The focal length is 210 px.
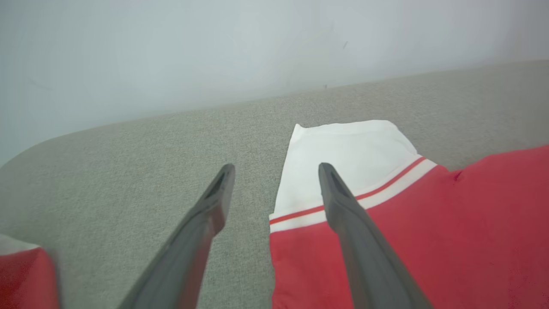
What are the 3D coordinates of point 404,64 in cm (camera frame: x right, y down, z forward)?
(30.4, -23.3, 46.7)

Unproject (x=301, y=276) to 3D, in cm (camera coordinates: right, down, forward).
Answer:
(2.0, 8.0, 14.6)

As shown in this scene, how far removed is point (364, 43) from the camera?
41.4 centimetres

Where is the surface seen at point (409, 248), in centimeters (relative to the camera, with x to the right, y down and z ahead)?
(10.3, 6.4, 15.3)

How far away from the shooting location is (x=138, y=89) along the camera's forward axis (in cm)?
38.7

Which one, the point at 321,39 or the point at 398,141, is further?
the point at 321,39

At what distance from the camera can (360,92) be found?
0.992ft

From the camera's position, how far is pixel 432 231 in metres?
0.158

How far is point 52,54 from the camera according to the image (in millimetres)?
312

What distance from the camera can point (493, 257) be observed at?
0.140m

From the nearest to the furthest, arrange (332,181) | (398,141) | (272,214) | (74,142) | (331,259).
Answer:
(332,181)
(331,259)
(272,214)
(398,141)
(74,142)

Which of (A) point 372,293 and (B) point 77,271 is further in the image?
(B) point 77,271

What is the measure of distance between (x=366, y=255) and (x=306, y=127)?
20.5 cm

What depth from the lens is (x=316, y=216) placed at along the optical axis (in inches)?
6.87

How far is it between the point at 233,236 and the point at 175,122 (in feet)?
0.627

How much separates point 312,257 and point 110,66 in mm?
439

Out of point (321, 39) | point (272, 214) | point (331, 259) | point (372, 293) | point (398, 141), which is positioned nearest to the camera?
point (372, 293)

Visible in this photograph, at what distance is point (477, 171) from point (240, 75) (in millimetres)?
388

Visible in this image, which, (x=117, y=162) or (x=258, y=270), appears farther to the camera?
(x=117, y=162)

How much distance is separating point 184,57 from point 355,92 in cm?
29.9

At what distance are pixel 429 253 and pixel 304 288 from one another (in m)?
0.098

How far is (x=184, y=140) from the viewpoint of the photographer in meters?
0.254

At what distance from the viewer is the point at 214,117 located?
28.5 cm
